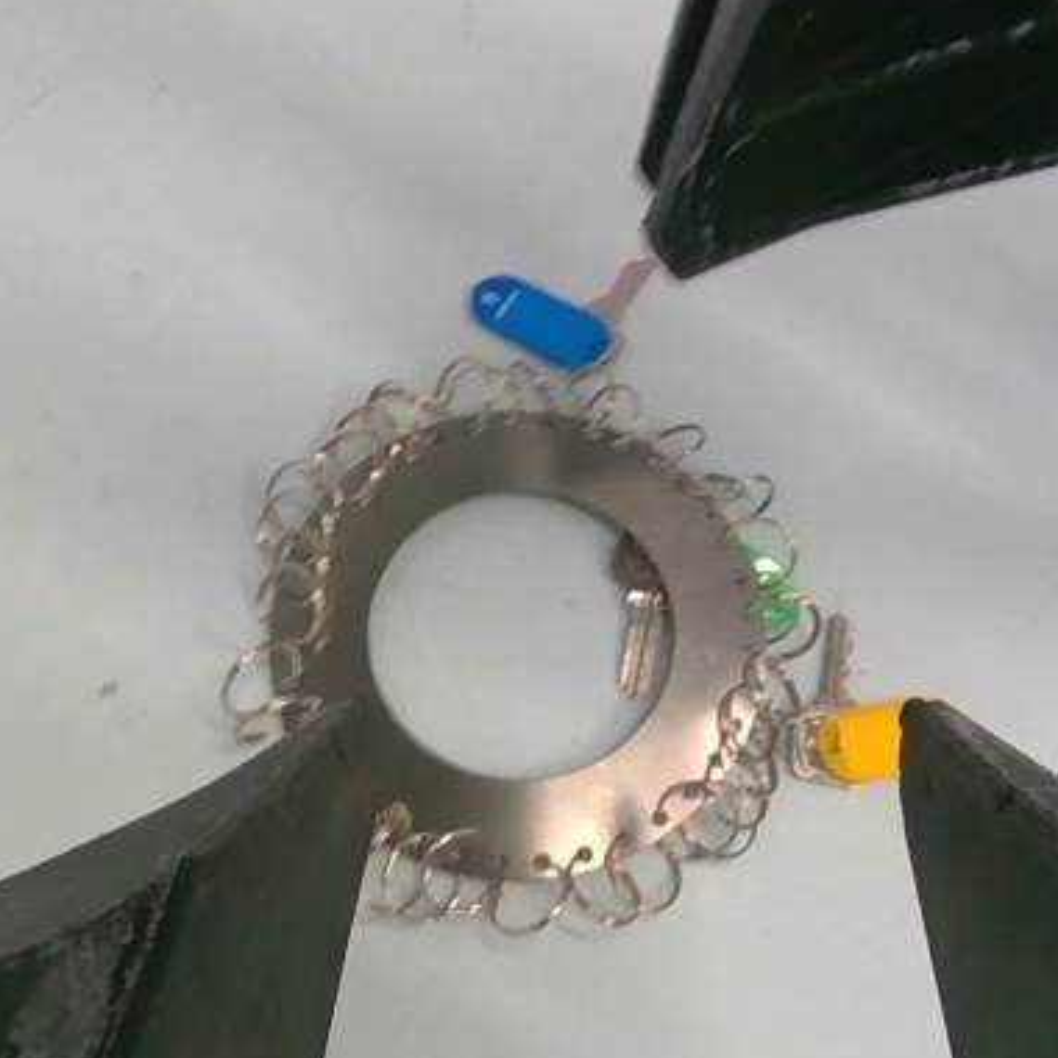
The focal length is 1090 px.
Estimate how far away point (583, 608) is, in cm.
32.3
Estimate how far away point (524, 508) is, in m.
0.331
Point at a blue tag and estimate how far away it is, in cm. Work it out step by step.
Position in the image: (572, 338)
Edges: (473, 289), (605, 355)
Size in the image = sqrt((605 - 473)^2 + (355 - 289)^2) = 148 px
True size: about 4.8 cm
Distance from the camera = focal length * true size / size in the image = 1090 * 4.8 / 148 = 35.4 cm
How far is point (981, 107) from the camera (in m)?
0.176
